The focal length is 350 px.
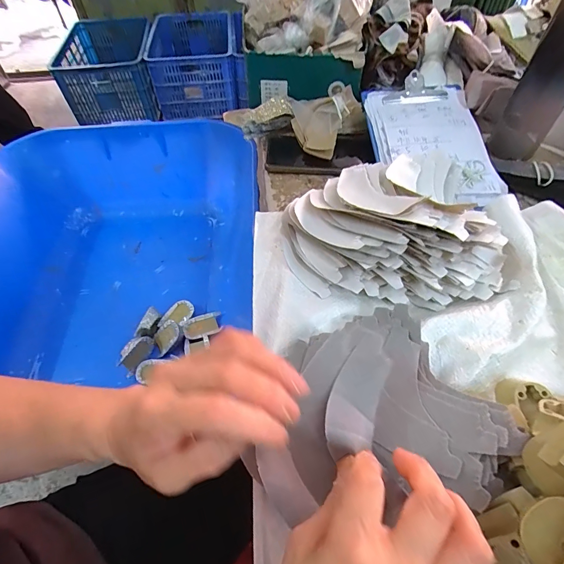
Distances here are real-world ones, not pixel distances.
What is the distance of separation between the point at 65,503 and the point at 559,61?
0.763 metres

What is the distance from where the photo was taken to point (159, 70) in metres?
1.662

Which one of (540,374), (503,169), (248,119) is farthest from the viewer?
(248,119)

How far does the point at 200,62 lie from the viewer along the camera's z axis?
1.727 m

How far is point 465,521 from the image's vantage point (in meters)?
0.178

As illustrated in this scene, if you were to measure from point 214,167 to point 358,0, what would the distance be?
398 mm

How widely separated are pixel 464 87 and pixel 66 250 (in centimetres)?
78.5

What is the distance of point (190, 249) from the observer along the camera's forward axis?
2.421 feet

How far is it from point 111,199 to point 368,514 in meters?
0.794

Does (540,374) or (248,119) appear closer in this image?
(540,374)

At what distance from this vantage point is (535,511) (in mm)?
194

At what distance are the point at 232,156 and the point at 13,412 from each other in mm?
626

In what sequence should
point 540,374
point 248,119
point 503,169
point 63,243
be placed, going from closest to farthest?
point 540,374 < point 503,169 < point 248,119 < point 63,243

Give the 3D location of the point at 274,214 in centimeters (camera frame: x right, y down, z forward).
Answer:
(-1.0, -8.3, 42.7)

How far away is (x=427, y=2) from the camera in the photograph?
20.63 inches

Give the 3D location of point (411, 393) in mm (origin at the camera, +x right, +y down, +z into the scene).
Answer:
(100, 86, 269)

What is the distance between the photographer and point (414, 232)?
0.316m

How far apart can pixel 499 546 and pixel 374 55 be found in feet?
1.897

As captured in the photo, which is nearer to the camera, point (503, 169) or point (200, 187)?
point (503, 169)

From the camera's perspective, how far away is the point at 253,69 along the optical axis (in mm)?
509

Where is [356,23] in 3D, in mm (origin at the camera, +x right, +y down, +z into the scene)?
(116, -403, 541)

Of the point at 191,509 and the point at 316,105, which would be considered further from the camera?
the point at 316,105

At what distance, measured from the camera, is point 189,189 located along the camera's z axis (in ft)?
2.562
